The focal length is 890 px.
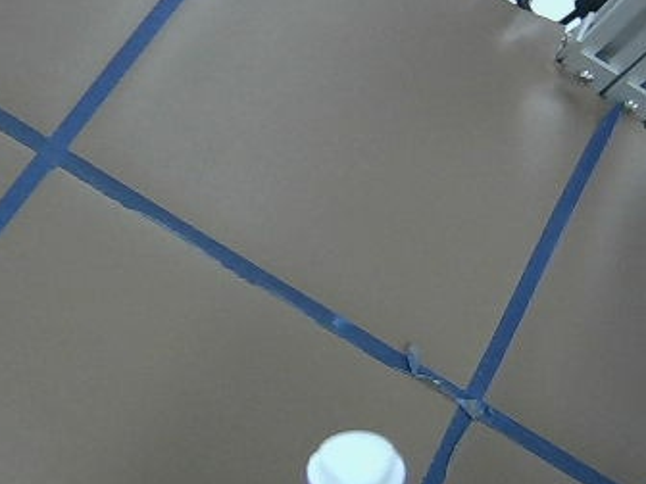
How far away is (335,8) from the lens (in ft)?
1.694

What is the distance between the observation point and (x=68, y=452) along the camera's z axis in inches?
15.47

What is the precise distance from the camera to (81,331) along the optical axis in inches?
16.28

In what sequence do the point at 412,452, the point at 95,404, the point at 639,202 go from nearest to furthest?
the point at 95,404 < the point at 412,452 < the point at 639,202

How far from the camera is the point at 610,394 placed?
18.77 inches

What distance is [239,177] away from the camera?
46.3 cm

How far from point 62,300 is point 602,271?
29.2 centimetres

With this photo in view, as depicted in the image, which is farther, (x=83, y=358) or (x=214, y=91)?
(x=214, y=91)

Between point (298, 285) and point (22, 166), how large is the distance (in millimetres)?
149

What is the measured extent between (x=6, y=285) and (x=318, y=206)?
16.2 cm

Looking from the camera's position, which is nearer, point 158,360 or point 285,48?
point 158,360

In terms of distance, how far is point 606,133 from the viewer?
1.758 ft

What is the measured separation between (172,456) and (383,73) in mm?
243

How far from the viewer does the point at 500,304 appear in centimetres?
47.8

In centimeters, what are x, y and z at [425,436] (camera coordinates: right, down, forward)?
(5.1, 9.6, 44.1)

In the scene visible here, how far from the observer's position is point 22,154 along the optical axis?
43.5 centimetres

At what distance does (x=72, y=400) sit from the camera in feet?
1.317

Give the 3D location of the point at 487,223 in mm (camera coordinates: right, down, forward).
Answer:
(90, -10, 493)

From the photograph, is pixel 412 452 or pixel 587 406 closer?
pixel 412 452

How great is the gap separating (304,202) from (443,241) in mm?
78

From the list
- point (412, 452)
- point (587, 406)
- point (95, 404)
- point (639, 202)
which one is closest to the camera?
point (95, 404)

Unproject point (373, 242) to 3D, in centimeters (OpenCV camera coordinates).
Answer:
(2.7, 0.1, 47.1)

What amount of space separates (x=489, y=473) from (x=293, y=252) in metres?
0.147
